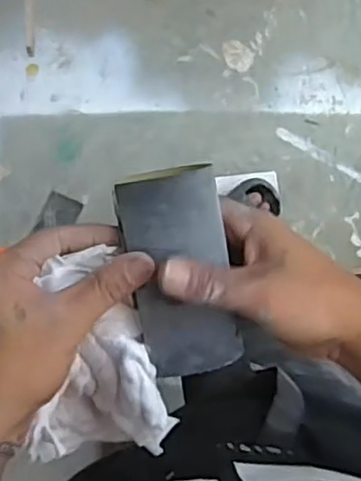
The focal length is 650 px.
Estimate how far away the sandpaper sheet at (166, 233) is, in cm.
37.4
